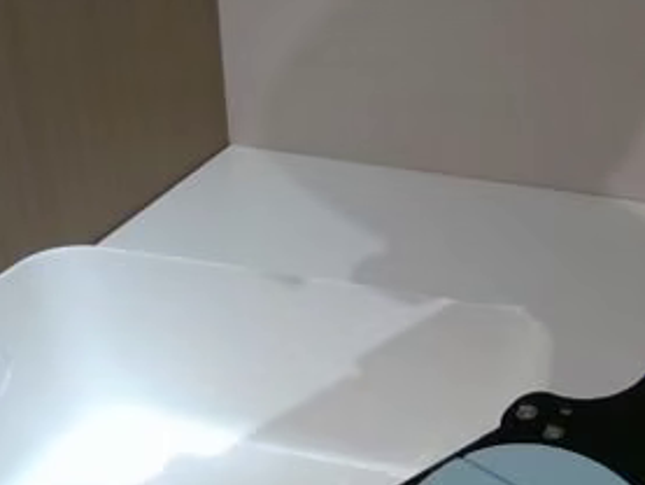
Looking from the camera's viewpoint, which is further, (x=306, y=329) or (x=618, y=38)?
(x=618, y=38)

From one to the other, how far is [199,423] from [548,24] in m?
0.481

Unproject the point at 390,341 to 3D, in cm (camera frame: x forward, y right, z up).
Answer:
(50.9, 3.8, -5.5)

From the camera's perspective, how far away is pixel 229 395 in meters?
0.559

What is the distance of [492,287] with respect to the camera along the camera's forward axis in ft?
2.389

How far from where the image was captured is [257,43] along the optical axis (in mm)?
934

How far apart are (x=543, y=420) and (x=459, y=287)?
50.5cm

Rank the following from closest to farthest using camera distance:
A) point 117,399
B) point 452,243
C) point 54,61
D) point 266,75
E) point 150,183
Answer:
point 117,399, point 54,61, point 452,243, point 150,183, point 266,75

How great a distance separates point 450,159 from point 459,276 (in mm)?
202

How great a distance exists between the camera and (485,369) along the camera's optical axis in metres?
0.493

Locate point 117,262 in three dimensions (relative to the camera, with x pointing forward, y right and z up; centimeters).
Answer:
(54.8, -11.4, -1.1)

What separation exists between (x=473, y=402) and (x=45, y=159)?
401 millimetres

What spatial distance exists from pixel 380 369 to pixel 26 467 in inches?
7.95

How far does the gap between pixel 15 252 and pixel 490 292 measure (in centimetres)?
35.8

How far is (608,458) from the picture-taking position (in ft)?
0.700

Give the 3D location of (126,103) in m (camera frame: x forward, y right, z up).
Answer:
(0.823, -0.163, 0.118)

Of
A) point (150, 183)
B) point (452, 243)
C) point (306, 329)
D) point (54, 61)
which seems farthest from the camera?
point (150, 183)

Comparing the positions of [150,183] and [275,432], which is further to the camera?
[150,183]

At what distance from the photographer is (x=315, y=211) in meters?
0.857

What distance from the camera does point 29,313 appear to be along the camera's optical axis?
21.41 inches

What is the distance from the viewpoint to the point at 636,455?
0.212 m

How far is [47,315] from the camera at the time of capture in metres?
0.554

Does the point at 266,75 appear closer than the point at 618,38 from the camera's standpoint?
No
